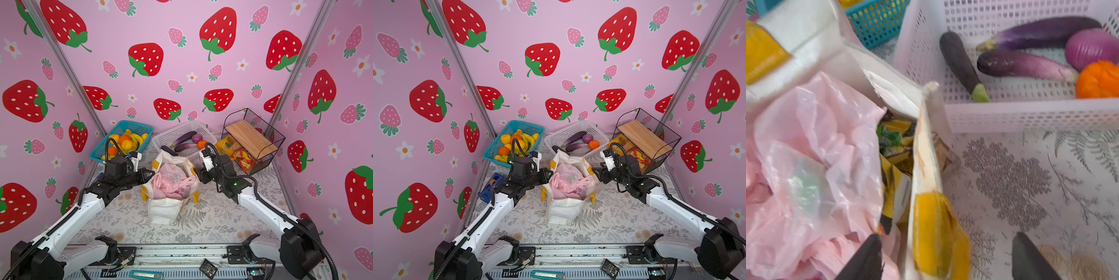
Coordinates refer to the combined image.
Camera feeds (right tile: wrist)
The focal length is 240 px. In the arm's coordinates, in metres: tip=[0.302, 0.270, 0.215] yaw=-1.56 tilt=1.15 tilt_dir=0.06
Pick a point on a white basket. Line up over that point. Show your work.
White basket: at (1087, 120)
Where the gripper would land: (953, 264)
Error right in the image ≈ 0.158 m
Error up in the image ≈ 0.150 m
Image right, in the arm's axes = (cos(yaw), sin(yaw)) = (cos(-1.56), sin(-1.56)) = (0.011, -1.000)
Image up, in the arm's axes = (-sin(yaw), cos(yaw)) = (1.000, 0.011)
Move = error right × image right + error up × image up = 0.158 × (0.011, -1.000) + 0.150 × (1.000, 0.011) = (0.152, -0.156) m
Goal = tip + move = (0.302, 0.270) + (0.152, -0.156) = (0.454, 0.114) m
Distance to move = √(0.152² + (-0.156)²) = 0.218 m
Lined up before the move (within 0.02 m)? 0.218 ≥ 0.02, so no
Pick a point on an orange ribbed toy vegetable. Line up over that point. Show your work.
Orange ribbed toy vegetable: at (1107, 79)
Where the gripper would land: (953, 264)
Error right in the image ≈ 0.192 m
Error up in the image ≈ 0.194 m
Image right, in the arm's axes = (cos(yaw), sin(yaw)) = (cos(-1.56), sin(-1.56)) = (0.011, -1.000)
Image up, in the arm's axes = (-sin(yaw), cos(yaw)) = (1.000, 0.011)
Move = error right × image right + error up × image up = 0.192 × (0.011, -1.000) + 0.194 × (1.000, 0.011) = (0.196, -0.190) m
Goal = tip + move = (0.302, 0.270) + (0.196, -0.190) = (0.498, 0.080) m
Distance to move = √(0.196² + (-0.190)²) = 0.273 m
Lined up before the move (within 0.02 m)? 0.273 ≥ 0.02, so no
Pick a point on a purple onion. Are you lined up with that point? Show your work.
Purple onion: at (1092, 49)
Where the gripper would land: (953, 264)
Error right in the image ≈ 0.196 m
Error up in the image ≈ 0.250 m
Image right, in the arm's axes = (cos(yaw), sin(yaw)) = (cos(-1.56), sin(-1.56)) = (0.011, -1.000)
Image up, in the arm's axes = (-sin(yaw), cos(yaw)) = (1.000, 0.011)
Move = error right × image right + error up × image up = 0.196 × (0.011, -1.000) + 0.250 × (1.000, 0.011) = (0.252, -0.193) m
Goal = tip + move = (0.302, 0.270) + (0.252, -0.193) = (0.554, 0.077) m
Distance to move = √(0.252² + (-0.193)²) = 0.317 m
Lined up (within 0.02 m)? 0.317 ≥ 0.02, so no
